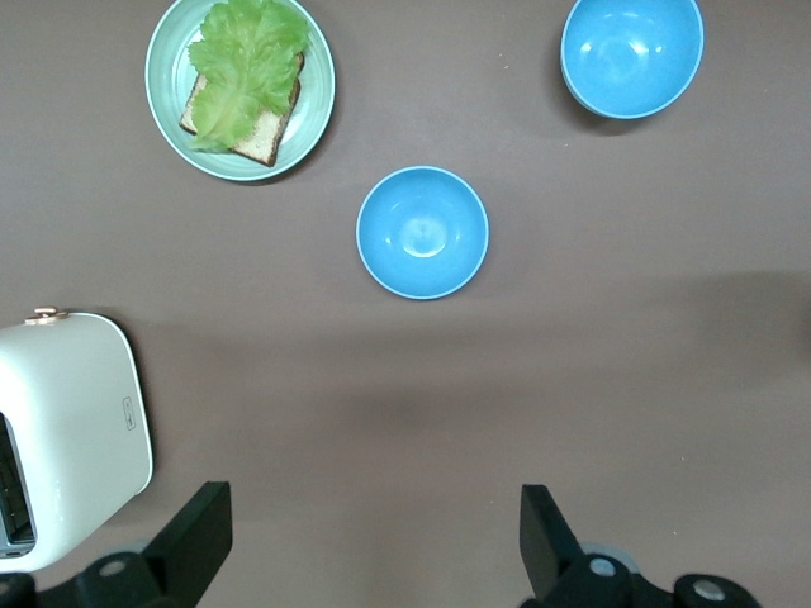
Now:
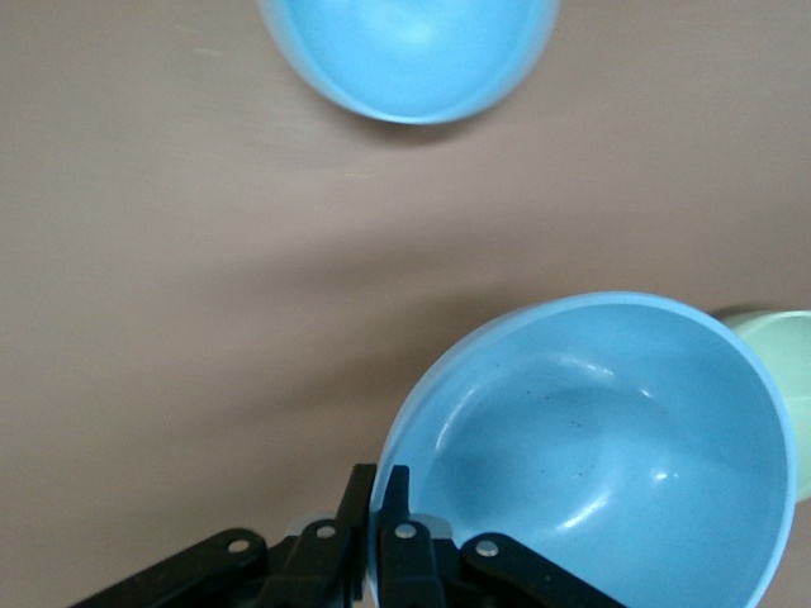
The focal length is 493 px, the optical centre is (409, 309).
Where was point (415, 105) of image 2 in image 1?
[612, 110]
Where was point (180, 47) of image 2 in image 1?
[492, 61]
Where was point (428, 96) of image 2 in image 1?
[619, 107]
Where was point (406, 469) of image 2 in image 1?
on the gripper
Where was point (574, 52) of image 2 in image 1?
[705, 97]
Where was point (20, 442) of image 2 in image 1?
[348, 255]
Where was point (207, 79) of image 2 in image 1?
[501, 79]
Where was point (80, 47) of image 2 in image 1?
[444, 53]
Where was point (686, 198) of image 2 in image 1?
[758, 193]
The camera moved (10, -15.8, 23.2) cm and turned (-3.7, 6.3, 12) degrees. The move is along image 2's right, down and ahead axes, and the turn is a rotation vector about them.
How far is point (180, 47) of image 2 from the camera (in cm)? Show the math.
Same point in image 1: (492, 61)
Lens distortion: small
With the camera's turn undone = (492, 61) rotated by (3.7, -6.3, -12) degrees = (381, 15)
Shift in x = 381 - 180 = 201 px
Pixels from centre = 381 - 409 = -28 px
Depth = (focal length * move right - pixels from centre * move ahead) / shift = (493 * 10 - (-28) * 23.2) / 201 = (4930 - (-649.6)) / 201 = 5579.6 / 201 = 27.8 cm
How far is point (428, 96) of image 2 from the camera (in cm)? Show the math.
Same point in image 1: (619, 107)
Lens distortion: small
With the camera's turn undone = (619, 107) rotated by (3.7, -6.3, -12) degrees = (515, 43)
Shift in x = 515 - 428 = 87 px
Pixels from centre = 515 - 409 = 106 px
Depth = (focal length * move right - pixels from centre * move ahead) / shift = (493 * 10 - 106 * 23.2) / 87 = (4930 - 2459.2) / 87 = 2470.8 / 87 = 28.4 cm
